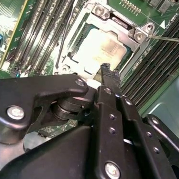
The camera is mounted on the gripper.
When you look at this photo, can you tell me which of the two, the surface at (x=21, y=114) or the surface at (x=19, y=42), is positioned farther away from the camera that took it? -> The farther one is the surface at (x=19, y=42).
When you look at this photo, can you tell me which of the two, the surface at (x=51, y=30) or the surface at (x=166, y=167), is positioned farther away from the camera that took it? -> The farther one is the surface at (x=51, y=30).
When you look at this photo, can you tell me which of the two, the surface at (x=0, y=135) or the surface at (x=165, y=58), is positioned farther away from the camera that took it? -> The farther one is the surface at (x=165, y=58).
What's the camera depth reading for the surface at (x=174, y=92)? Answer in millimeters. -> The surface at (x=174, y=92) sits about 210 mm away.
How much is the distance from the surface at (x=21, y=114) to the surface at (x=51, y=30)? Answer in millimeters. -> I'd say 135 mm.
